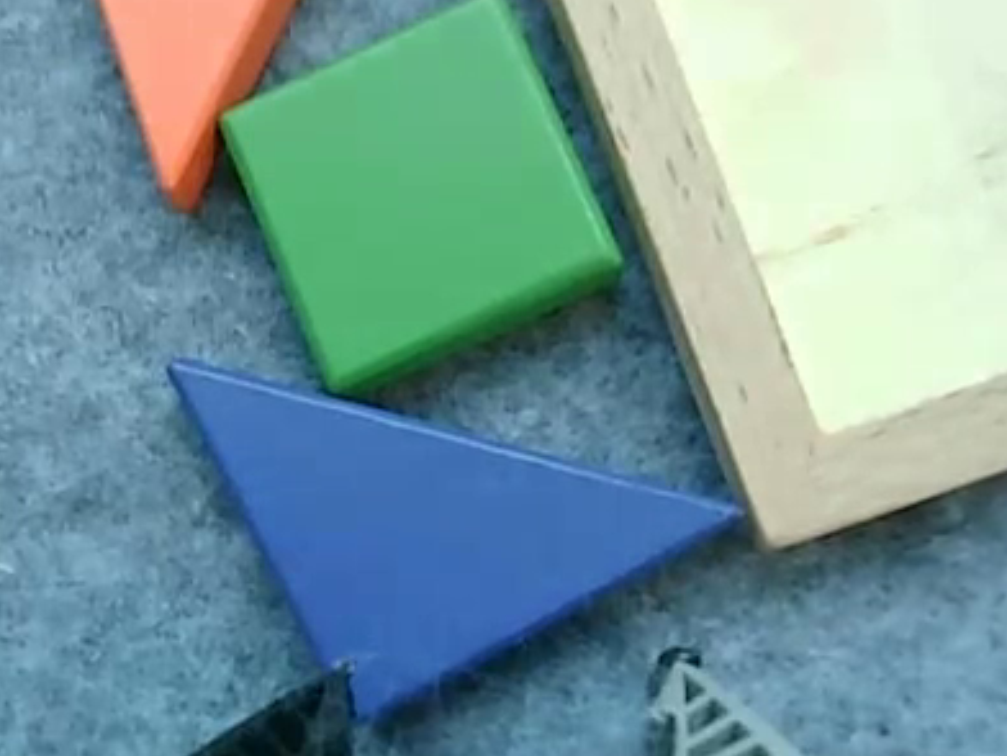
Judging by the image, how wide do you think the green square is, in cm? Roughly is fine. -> 3 centimeters
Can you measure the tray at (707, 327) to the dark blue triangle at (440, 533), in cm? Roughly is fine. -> 4 centimeters
